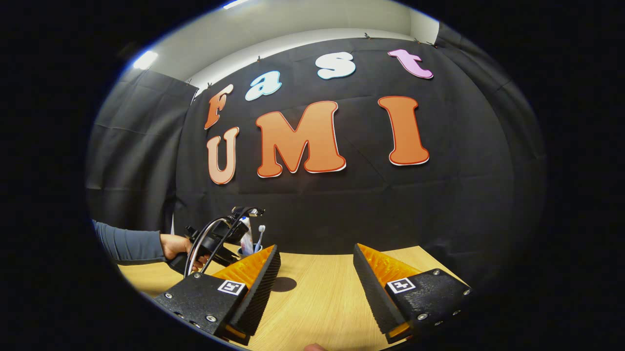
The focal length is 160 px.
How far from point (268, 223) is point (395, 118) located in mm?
658

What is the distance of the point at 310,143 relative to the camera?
539mm

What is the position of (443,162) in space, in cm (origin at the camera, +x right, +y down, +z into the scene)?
(43.8, -6.8, 39.1)

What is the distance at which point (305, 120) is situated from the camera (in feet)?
1.793

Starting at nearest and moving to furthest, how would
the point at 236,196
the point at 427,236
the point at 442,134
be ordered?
the point at 442,134 → the point at 427,236 → the point at 236,196

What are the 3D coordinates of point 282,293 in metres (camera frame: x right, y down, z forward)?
(-0.082, 0.340, 0.300)

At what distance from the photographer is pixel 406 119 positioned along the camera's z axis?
426 mm

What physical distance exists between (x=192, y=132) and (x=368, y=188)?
113.0 centimetres

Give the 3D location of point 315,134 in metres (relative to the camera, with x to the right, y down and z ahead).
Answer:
(0.004, -0.183, 0.533)

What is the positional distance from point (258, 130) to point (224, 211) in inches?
18.91

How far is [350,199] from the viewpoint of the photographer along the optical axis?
50.8 cm

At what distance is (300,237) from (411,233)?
1.394ft

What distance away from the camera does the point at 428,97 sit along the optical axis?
0.387 m

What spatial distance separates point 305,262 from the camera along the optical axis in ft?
1.644

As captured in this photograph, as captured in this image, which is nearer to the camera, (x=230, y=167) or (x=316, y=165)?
(x=316, y=165)

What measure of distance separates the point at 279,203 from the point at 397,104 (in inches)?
24.02

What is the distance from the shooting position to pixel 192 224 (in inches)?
28.17

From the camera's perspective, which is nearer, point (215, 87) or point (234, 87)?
point (234, 87)

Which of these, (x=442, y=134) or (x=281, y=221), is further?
(x=281, y=221)

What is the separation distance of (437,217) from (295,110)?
2.337ft

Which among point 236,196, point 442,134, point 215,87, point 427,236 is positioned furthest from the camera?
point 215,87

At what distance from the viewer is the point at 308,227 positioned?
55.9 centimetres

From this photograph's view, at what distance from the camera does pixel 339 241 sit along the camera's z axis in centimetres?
53.0
